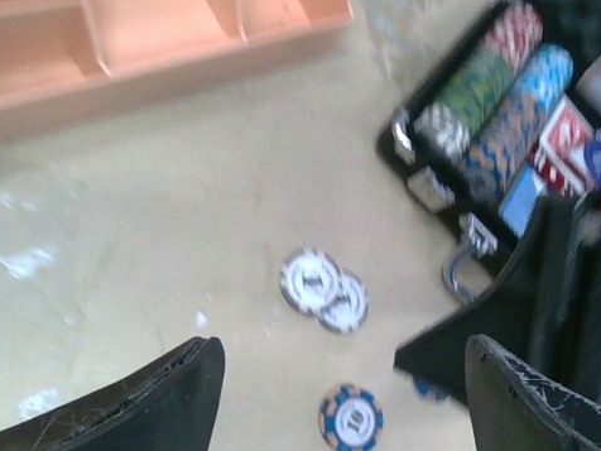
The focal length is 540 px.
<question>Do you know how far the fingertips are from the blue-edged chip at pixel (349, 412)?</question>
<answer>7.5 inches</answer>
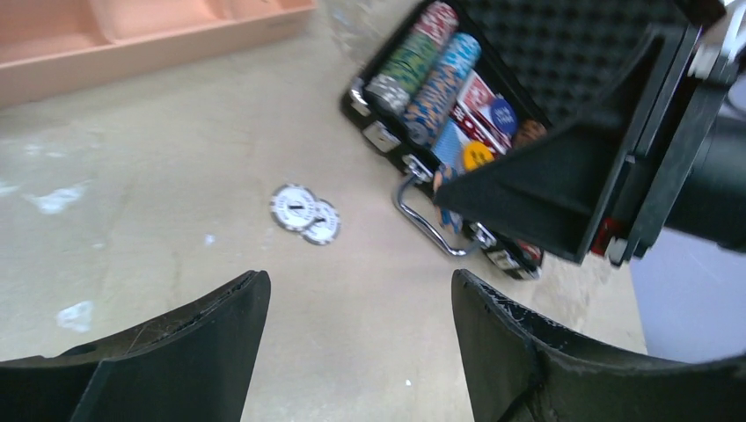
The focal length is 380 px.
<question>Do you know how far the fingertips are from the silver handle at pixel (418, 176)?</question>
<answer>8.9 inches</answer>
